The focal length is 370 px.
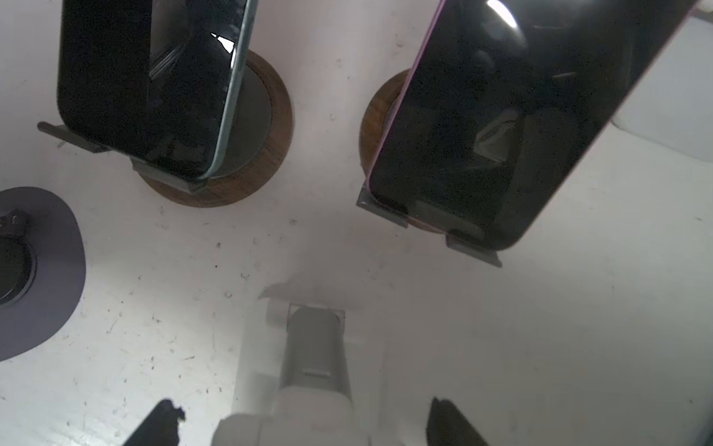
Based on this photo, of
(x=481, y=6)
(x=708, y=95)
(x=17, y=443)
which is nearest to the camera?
(x=481, y=6)

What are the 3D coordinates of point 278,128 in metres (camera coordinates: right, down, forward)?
(-0.044, -0.049, 0.198)

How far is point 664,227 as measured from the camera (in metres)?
0.224

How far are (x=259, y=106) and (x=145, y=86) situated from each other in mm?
75

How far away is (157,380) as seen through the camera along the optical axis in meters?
0.169

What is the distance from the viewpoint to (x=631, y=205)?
0.224 m

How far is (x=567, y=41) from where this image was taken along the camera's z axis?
131 millimetres

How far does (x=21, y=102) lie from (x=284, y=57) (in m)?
0.156

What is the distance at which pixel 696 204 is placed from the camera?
22.9 cm

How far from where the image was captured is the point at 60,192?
180 millimetres

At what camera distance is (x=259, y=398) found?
0.173 meters

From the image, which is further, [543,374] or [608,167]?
[608,167]

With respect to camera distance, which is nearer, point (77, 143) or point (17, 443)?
point (77, 143)

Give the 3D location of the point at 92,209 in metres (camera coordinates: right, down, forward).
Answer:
(-0.143, -0.007, 0.180)

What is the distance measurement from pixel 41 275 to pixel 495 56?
227 mm

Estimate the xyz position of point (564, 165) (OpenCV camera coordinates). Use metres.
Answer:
(0.078, -0.021, 0.151)

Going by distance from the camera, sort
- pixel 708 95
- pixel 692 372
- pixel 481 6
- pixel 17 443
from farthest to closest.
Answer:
pixel 708 95 → pixel 692 372 → pixel 17 443 → pixel 481 6

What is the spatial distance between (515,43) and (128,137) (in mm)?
146

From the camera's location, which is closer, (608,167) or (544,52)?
(544,52)

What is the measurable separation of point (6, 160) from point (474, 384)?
10.73 inches

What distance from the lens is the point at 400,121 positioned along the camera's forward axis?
0.151 metres

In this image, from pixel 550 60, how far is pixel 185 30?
126mm

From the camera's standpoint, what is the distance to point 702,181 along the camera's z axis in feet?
0.764
